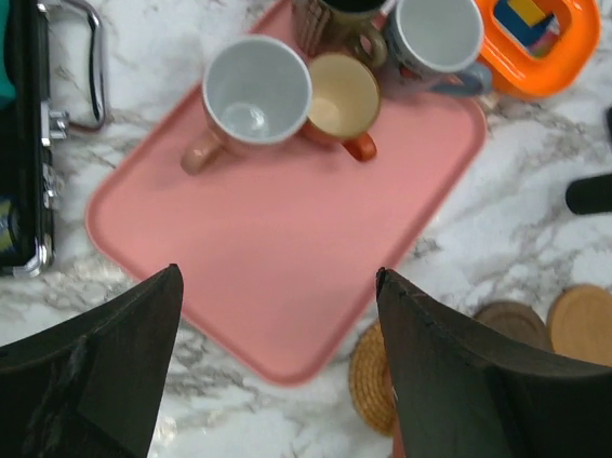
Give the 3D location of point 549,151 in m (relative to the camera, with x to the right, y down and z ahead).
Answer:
(0.242, -0.077, 0.422)

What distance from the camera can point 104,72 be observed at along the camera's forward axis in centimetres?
32.4

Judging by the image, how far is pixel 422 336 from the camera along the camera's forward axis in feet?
0.33

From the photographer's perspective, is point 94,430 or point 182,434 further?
point 182,434

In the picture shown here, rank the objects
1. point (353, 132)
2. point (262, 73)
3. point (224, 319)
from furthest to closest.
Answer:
point (224, 319), point (353, 132), point (262, 73)

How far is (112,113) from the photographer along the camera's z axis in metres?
0.32

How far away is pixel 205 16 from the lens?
0.35 meters

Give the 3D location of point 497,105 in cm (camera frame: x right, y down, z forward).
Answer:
(18.6, -12.0, 41.1)

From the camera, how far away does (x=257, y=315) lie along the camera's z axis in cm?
33.8

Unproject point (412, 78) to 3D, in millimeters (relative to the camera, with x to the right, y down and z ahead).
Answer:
(79, -112, 314)

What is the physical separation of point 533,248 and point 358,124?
22.6 centimetres

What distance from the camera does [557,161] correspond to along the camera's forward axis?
42.3 centimetres

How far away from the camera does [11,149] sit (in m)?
0.29

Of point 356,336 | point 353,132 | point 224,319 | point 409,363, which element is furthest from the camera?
point 356,336

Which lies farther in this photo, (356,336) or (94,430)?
(356,336)

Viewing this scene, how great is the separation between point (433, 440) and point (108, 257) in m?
0.27

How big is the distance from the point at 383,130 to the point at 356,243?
4.10 inches

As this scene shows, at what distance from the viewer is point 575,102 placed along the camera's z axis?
43.5 centimetres

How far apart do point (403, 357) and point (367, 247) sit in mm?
249

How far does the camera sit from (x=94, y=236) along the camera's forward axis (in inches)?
12.04

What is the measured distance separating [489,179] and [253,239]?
9.09 inches

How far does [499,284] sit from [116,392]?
0.38 metres

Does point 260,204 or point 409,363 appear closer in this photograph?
point 409,363
